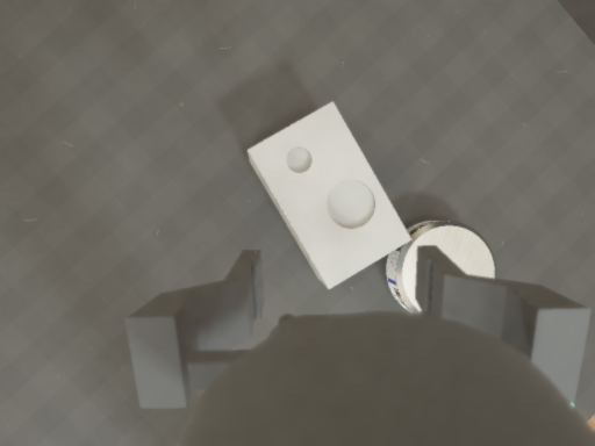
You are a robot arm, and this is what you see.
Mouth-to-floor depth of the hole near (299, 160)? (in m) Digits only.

0.006

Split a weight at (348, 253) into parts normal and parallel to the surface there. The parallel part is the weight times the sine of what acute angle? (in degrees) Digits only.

0

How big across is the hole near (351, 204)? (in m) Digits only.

0.036

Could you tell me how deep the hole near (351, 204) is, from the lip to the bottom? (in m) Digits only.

0.004

